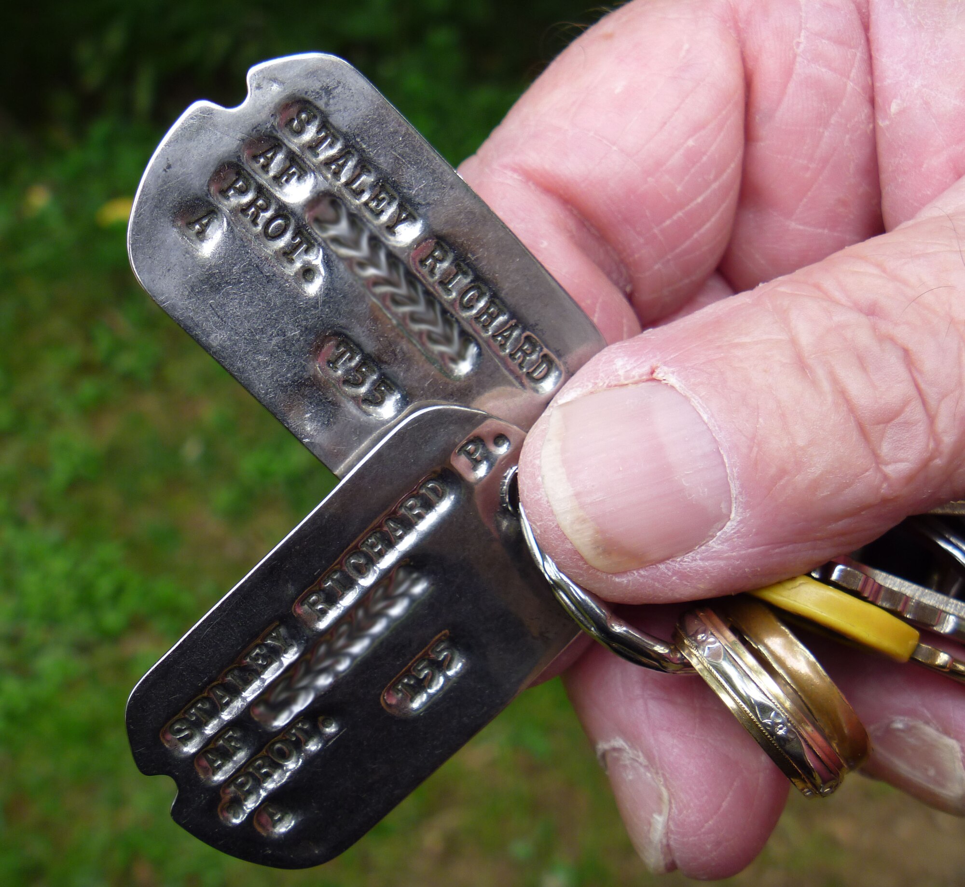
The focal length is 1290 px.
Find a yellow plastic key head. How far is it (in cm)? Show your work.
Location: (842, 616)
Edges: (751, 591), (916, 645)
Size in the image = √((916 − 751)² + (645 − 591)²) = 174 px
Physical size ≈ 1.8 cm
Depth = focal length × physical size ÷ size in the image = 1290 × 1.8 ÷ 174 = 13.3 cm
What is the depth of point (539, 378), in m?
0.146
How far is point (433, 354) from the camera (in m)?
0.144
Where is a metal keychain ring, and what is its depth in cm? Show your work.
Location: (597, 609)
Edges: (504, 484), (694, 673)
Size in the image = √((694 − 504)² + (673 − 484)²) = 268 px
Physical size ≈ 2.9 cm
Depth = focal length × physical size ÷ size in the image = 1290 × 2.9 ÷ 268 = 14.0 cm
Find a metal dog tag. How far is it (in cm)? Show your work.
Location: (344, 263)
Edges: (163, 143), (549, 398)
Size in the image = √((549 − 163)² + (398 − 143)²) = 463 px
Physical size ≈ 5.0 cm
Depth = focal length × physical size ÷ size in the image = 1290 × 5.0 ÷ 463 = 13.9 cm
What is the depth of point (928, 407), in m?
0.133
